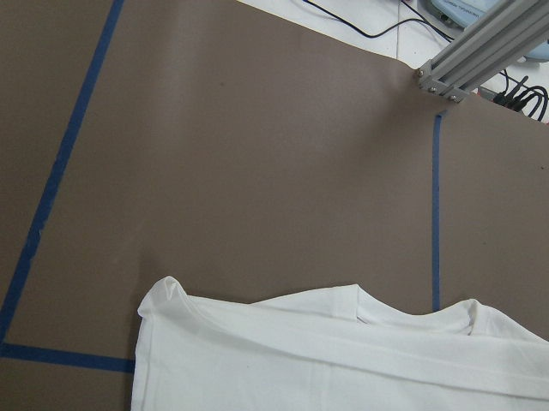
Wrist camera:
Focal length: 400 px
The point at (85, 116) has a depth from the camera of 36.6 centimeters.
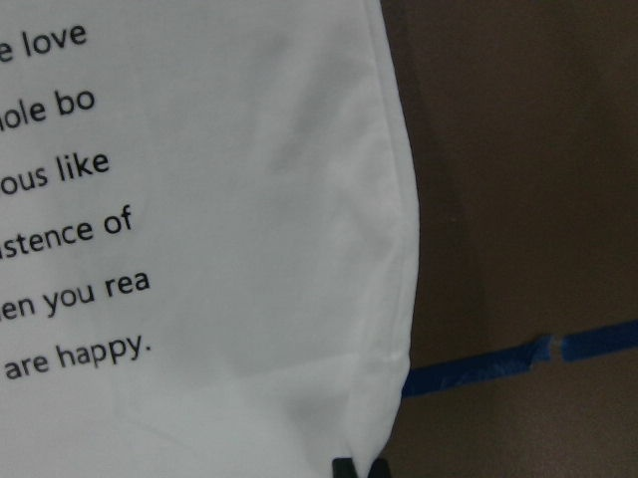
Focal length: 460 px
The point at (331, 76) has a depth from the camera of 15.9 centimeters.
